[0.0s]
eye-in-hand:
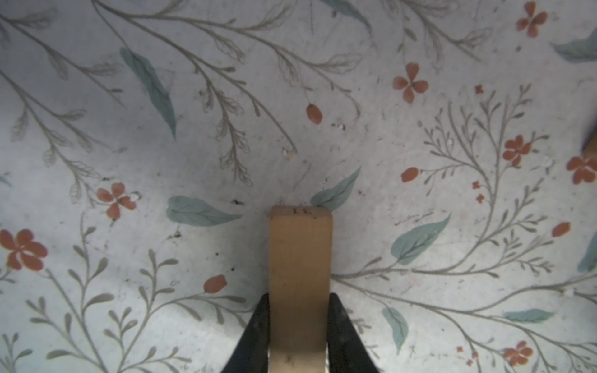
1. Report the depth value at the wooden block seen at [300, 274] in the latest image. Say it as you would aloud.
eight centimetres
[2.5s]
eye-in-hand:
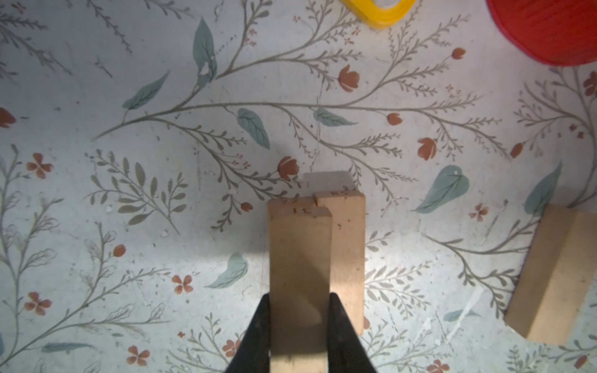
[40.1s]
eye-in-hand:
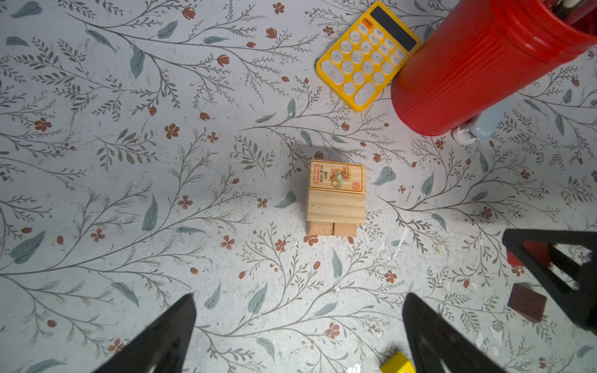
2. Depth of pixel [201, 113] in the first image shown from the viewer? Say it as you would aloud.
nine centimetres
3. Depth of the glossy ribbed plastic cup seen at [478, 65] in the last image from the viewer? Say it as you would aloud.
nineteen centimetres
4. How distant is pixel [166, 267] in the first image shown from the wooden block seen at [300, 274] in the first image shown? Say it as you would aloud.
six centimetres
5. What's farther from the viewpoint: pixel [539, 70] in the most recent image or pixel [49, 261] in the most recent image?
pixel [49, 261] in the most recent image
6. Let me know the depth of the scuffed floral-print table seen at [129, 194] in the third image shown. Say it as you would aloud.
twenty-two centimetres
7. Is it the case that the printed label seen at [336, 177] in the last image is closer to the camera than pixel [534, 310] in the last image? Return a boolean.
true
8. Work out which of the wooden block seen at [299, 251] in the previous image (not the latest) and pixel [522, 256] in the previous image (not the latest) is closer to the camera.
the wooden block seen at [299, 251] in the previous image (not the latest)
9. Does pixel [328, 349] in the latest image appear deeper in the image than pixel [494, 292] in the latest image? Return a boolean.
false
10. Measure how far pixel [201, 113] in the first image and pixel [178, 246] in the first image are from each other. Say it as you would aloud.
six centimetres
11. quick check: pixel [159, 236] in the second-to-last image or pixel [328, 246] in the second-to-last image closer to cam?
pixel [328, 246] in the second-to-last image
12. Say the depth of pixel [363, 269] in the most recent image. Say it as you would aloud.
twenty-five centimetres
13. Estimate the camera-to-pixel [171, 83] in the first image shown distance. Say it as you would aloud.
eight centimetres
